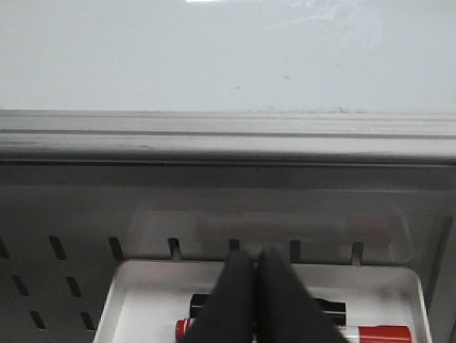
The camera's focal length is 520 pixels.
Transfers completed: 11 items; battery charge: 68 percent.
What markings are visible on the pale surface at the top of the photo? Faint scuffs and small specks
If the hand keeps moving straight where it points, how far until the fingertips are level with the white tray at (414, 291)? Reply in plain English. The white tray at (414, 291) lies ahead of the gripper tips, along the gripper axis, by 0.181 m.
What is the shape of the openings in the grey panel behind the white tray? The openings are narrow, elongated slots.
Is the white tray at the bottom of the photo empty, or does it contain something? It contains objects
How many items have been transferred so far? A total of 11 items have been transferred so far.
